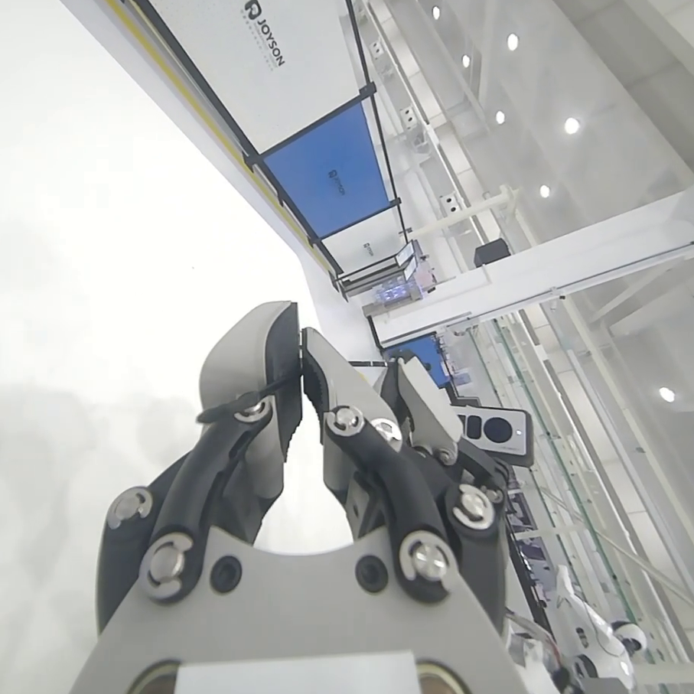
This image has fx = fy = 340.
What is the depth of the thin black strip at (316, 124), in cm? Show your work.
True size: about 79.1 cm
Endpoints: (273, 153), (375, 86)
Size in pixels = sqrt((375 - 273)^2 + (153 - 86)^2) = 122 px
Distance from the camera = focal length * true size / size in pixels = 340 * 79.1 / 122 = 220.4 cm
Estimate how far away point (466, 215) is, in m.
4.826
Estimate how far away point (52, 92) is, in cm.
25.8
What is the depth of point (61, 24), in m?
0.294
